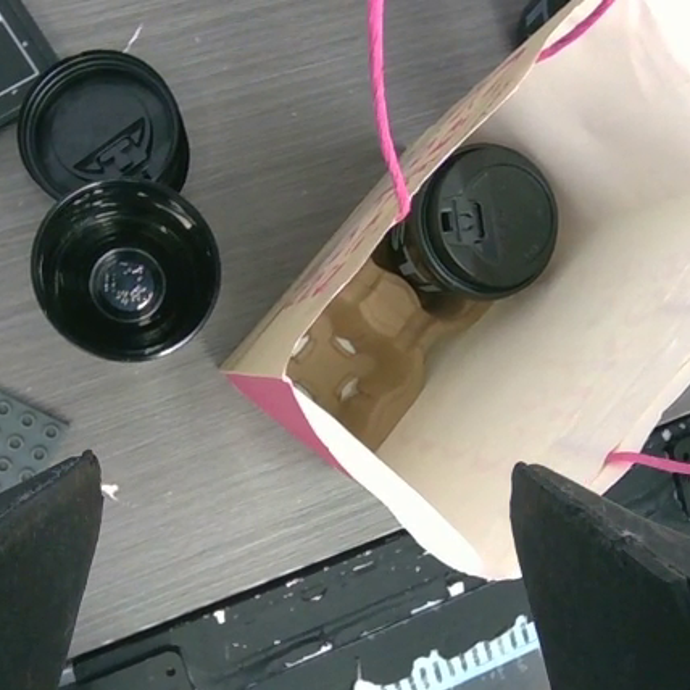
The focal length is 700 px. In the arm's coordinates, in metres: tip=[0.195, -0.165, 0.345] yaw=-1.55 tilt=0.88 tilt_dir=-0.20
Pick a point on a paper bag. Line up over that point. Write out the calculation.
Paper bag: at (674, 120)
Going straight down, the gripper lands at: (186, 407)
Gap right in the picture ≈ 0.195 m
Gap up in the picture ≈ 0.133 m
Picture right, in the arm's axes = (cos(yaw), sin(yaw)) = (cos(-1.55), sin(-1.55)) = (0.021, -1.000)
Picture up, in the arm's axes = (-sin(yaw), cos(yaw)) = (1.000, 0.021)
Move = gap right × picture right + gap up × picture up = 0.195 × (0.021, -1.000) + 0.133 × (1.000, 0.021) = (0.137, -0.192) m
New position = tip + move = (0.195, -0.165) + (0.137, -0.192) = (0.332, -0.357) m
Distance to move = √(0.137² + (-0.192)²) = 0.236 m
Lined up to begin with (within 0.02 m)? 0.236 ≥ 0.02, so no
